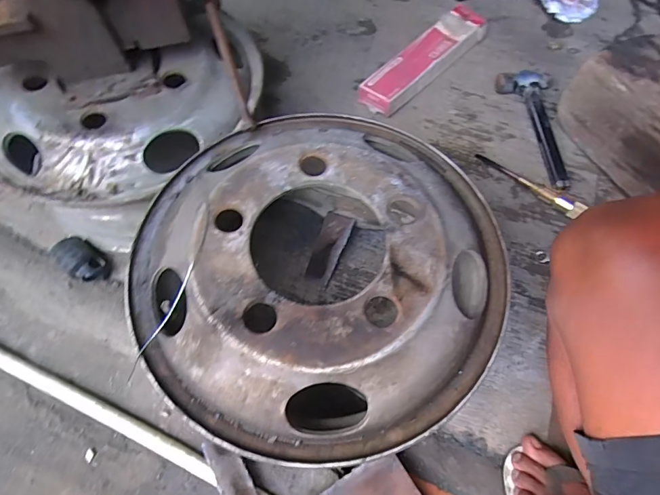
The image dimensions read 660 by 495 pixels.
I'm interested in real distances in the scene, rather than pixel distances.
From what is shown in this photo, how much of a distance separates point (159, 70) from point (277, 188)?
0.28 meters

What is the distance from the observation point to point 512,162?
0.73 metres

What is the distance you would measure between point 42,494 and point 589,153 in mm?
1018

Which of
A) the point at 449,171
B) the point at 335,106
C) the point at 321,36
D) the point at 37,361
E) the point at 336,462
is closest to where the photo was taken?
the point at 336,462

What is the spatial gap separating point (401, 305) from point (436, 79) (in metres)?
0.62

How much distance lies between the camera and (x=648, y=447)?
25.2 cm

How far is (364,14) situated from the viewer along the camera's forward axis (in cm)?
94.8

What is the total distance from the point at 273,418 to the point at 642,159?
68.8 cm

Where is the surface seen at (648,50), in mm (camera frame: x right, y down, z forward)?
(529, -327, 649)

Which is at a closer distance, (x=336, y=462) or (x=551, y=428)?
(x=336, y=462)

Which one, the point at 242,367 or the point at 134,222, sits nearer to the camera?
the point at 242,367

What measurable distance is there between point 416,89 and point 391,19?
0.875 feet

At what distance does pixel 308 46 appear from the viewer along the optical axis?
35.65 inches

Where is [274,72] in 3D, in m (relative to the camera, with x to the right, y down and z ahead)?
(-0.120, -0.378, 0.848)

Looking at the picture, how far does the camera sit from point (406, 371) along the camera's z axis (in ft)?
1.25

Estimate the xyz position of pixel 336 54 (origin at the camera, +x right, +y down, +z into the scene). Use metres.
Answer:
(0.015, -0.442, 0.897)

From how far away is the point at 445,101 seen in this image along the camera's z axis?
0.81 metres

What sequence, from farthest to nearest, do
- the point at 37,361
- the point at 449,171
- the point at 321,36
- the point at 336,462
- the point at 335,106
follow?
the point at 321,36, the point at 335,106, the point at 37,361, the point at 449,171, the point at 336,462

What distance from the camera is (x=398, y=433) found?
1.254ft

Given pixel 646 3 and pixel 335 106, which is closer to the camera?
pixel 335 106

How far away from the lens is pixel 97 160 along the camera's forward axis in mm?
523

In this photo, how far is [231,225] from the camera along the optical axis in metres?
0.45

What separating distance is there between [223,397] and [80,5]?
479 mm
